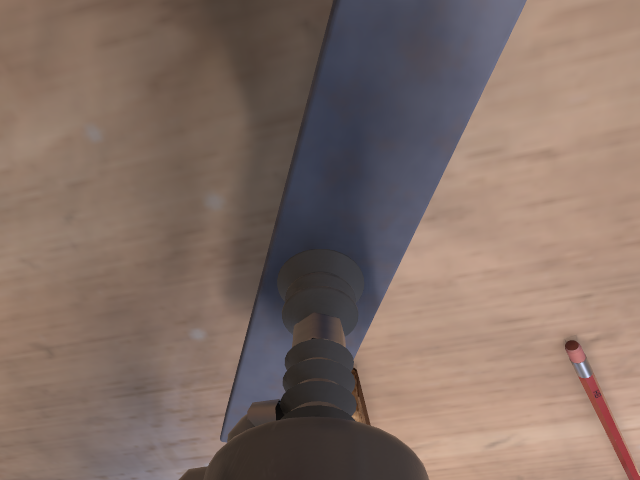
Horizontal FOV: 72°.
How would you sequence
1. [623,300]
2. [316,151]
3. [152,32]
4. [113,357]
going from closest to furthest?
[316,151], [152,32], [623,300], [113,357]

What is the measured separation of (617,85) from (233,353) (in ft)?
0.657

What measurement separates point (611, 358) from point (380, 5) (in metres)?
0.224

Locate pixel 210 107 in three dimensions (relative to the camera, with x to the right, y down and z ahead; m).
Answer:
(-0.039, -0.047, 0.155)

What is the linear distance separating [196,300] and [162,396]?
0.079 metres

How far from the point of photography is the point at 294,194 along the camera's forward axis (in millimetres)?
109

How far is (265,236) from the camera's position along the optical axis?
0.610ft

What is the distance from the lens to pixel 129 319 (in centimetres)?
21.4

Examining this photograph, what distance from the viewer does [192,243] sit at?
7.42 inches

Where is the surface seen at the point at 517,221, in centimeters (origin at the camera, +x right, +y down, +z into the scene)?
(8.1, -0.8, 18.0)

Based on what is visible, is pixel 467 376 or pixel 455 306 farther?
pixel 467 376

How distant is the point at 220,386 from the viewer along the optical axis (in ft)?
0.795

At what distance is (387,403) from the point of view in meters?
0.249

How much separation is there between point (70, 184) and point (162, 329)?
0.272 feet

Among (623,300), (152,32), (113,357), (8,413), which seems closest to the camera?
(152,32)

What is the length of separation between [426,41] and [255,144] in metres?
0.087

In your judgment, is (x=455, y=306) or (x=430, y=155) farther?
(x=455, y=306)

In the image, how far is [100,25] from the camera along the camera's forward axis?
0.141 meters

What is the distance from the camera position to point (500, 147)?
0.532ft

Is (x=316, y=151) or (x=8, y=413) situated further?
(x=8, y=413)

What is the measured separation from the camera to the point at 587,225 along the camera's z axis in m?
0.181

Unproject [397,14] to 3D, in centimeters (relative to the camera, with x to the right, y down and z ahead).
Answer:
(1.5, -4.4, 8.6)

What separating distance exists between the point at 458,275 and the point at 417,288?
0.75 inches
